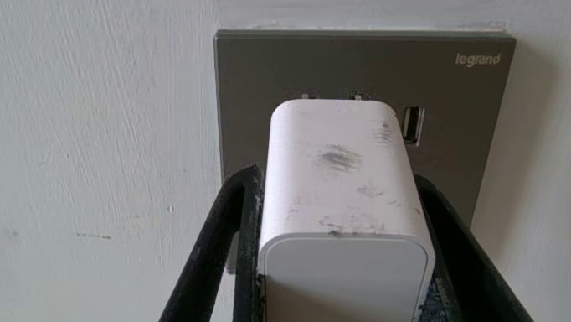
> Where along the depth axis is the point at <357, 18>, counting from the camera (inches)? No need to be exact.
About 6in.
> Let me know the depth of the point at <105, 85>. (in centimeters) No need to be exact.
17cm, roughly.
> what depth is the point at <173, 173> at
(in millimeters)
I'd say 182mm.
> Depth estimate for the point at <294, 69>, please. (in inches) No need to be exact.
Somewhere near 6in.
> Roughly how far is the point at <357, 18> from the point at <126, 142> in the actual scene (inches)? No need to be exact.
I get 3in.
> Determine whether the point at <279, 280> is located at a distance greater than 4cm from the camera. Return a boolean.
true
